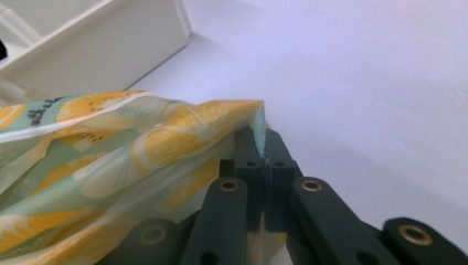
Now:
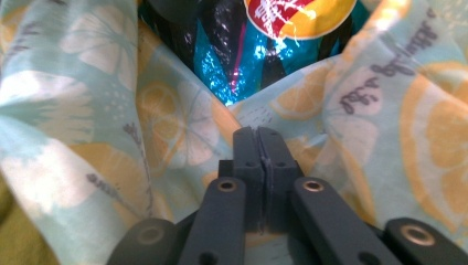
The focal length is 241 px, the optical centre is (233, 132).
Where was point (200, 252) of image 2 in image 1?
on the gripper
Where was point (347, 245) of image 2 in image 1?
on the gripper
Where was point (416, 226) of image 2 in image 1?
on the gripper
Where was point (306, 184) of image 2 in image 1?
on the gripper
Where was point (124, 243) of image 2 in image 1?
on the gripper
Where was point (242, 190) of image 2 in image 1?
on the gripper
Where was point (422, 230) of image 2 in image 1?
on the gripper
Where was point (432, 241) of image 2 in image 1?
on the gripper
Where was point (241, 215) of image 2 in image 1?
on the gripper
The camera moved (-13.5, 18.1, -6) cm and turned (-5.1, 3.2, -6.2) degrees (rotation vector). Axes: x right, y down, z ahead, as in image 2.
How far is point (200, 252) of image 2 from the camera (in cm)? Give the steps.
Match in image 1: it moves with the camera, so can't triangulate
Depth by eye ≈ 4.8 cm
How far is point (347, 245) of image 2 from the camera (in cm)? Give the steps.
Match in image 1: it moves with the camera, so can't triangulate
Depth by eye ≈ 4.9 cm
